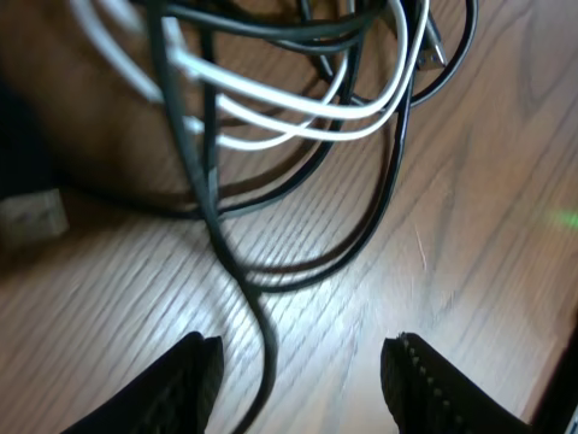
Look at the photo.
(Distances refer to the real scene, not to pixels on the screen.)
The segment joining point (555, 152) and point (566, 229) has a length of 2.3 in.
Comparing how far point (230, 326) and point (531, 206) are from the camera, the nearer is point (230, 326).
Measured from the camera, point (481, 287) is 9.1 in away.
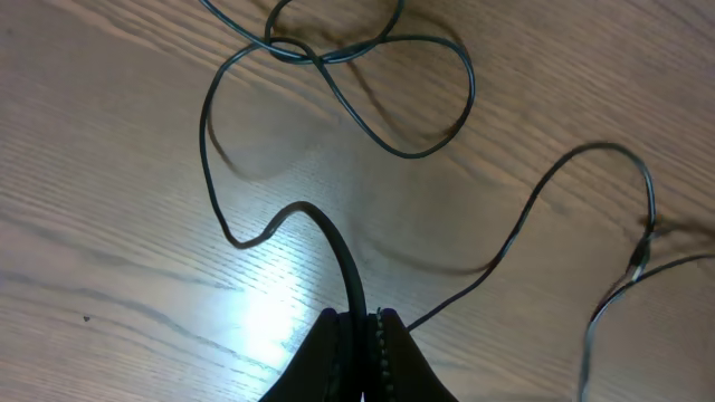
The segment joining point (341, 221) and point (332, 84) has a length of 4.9 in.
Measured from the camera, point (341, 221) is 13.4 in away.
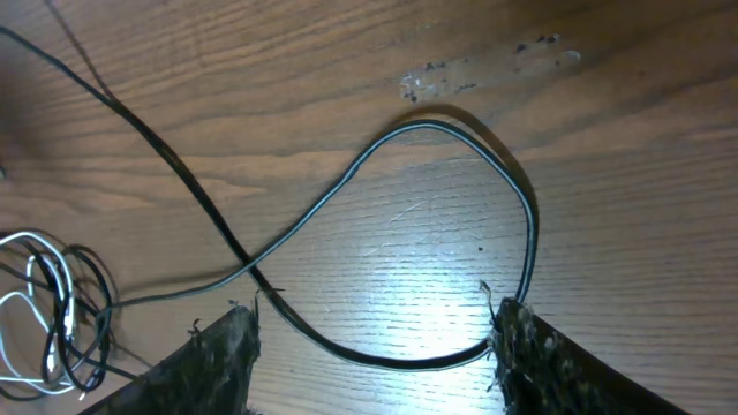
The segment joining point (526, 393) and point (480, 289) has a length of 5.5 in.
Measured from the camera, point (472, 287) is 8.0 in away.
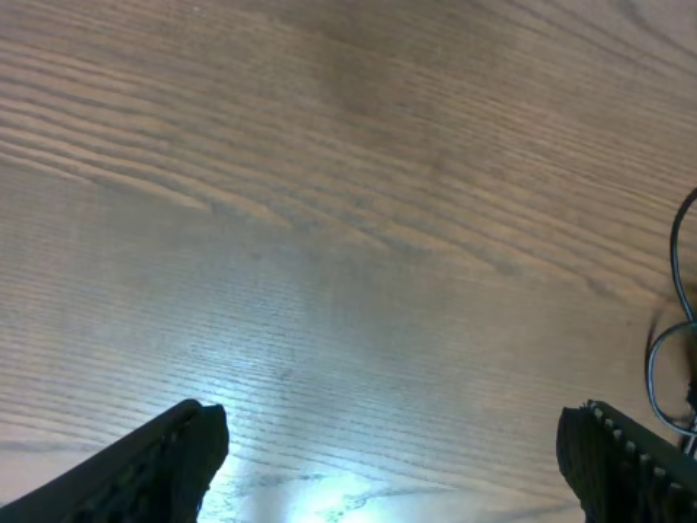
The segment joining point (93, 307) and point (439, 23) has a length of 12.8 in.
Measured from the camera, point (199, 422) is 3.7 in away.
